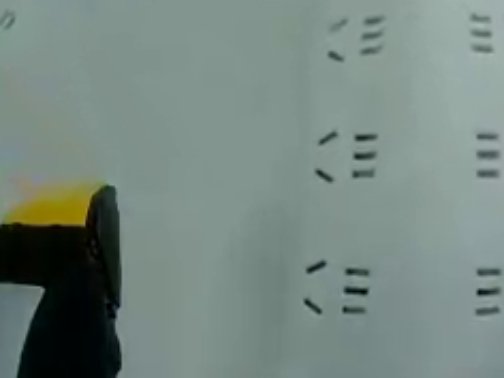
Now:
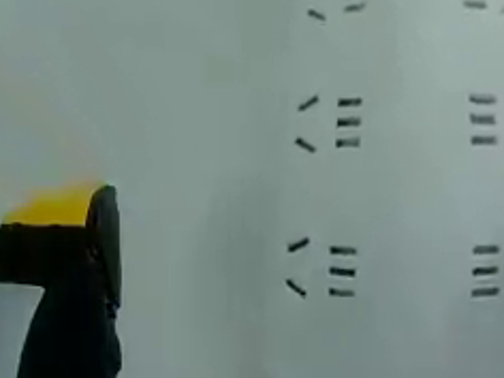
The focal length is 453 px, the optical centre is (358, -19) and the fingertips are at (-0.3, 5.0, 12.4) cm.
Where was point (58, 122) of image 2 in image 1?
[76, 142]
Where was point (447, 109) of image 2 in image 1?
[455, 145]
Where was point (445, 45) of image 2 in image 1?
[454, 87]
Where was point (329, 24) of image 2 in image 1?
[347, 65]
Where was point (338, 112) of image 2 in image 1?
[355, 146]
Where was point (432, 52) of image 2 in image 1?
[443, 92]
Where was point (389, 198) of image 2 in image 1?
[401, 225]
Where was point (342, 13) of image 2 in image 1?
[359, 56]
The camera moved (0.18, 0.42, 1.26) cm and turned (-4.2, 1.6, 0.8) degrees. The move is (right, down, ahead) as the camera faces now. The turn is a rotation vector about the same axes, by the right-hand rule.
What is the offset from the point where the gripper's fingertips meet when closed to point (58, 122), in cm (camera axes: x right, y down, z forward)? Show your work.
In image 1: (76, 142)
Lens distortion: too large to triangulate
Depth by eye: about 17.1 cm
Right of the camera: about -14.1 cm
Down from the camera: about 6.6 cm
From the fingertips = (right, down, depth) - fingertips = (-14.1, 6.6, 17.1) - (-0.3, 5.0, 12.4) = (-13.8, 1.6, 4.7) cm
Between the fingers? no
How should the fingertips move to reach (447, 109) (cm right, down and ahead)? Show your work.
In image 1: (455, 145)
Lens distortion: too large to triangulate
Depth by eye: about 13.0 cm
Right of the camera: about 2.7 cm
Down from the camera: about 3.8 cm
From the fingertips = (right, down, depth) - fingertips = (2.7, 3.8, 13.0) - (-0.3, 5.0, 12.4) = (3.0, -1.2, 0.6) cm
Between the fingers? maybe
